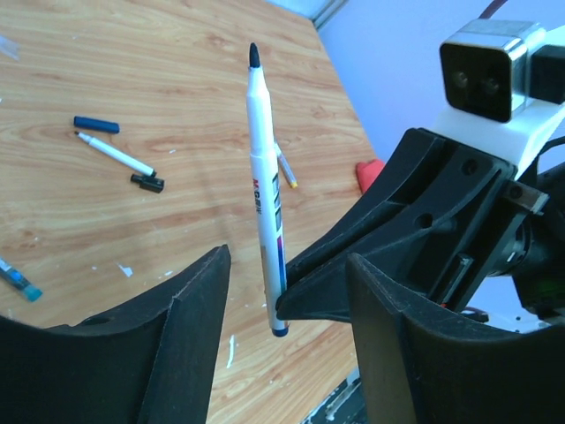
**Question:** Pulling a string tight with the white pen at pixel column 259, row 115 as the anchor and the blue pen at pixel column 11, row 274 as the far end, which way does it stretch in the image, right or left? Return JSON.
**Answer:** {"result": "left"}

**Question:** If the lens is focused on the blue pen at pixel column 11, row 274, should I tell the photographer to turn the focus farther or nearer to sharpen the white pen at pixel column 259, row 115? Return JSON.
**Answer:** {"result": "nearer"}

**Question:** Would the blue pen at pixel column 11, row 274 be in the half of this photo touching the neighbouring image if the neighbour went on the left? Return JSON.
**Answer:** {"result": "yes"}

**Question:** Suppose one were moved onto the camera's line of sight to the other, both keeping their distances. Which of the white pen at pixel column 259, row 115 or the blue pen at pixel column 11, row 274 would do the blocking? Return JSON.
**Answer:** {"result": "the white pen"}

